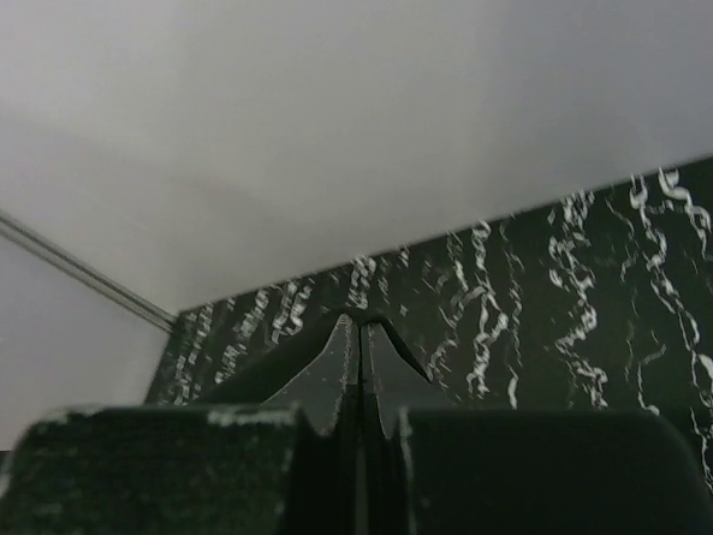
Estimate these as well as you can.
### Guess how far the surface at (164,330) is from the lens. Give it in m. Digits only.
1.102

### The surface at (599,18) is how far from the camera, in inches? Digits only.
18.8

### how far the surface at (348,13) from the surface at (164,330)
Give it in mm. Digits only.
852

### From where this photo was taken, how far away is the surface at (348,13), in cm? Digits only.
50.4

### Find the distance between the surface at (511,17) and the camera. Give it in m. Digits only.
0.488

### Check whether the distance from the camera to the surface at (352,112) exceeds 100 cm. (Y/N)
N

